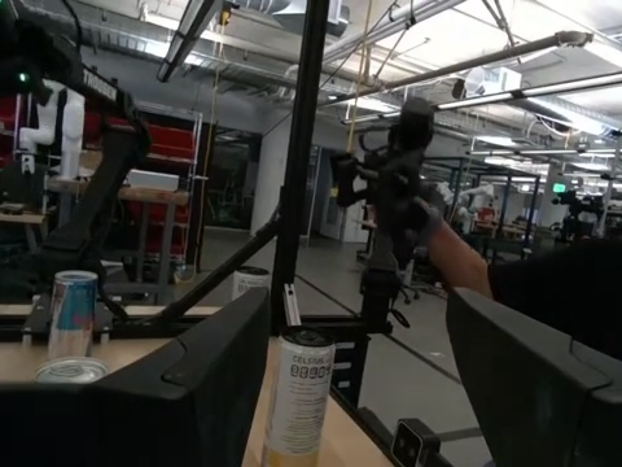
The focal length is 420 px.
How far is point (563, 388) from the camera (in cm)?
6.4
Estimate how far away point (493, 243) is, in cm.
426.8
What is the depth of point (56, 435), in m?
0.036
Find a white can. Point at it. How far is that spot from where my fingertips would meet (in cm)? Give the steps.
Where the fingertips would meet: pixel (367, 310), depth ≈ 11.0 cm
White can: pixel (249, 273), depth ≈ 65.8 cm
Ahead = object depth - fingertip depth = 65.8 - 11.0 = 54.8 cm
Right of the fingertips ≈ -13.3 cm
Down from the fingertips ≈ 3.7 cm
Distance = √(ahead² + right² + down²) = √(54.8² + (-13.3)² + 3.7²) = 56.5 cm
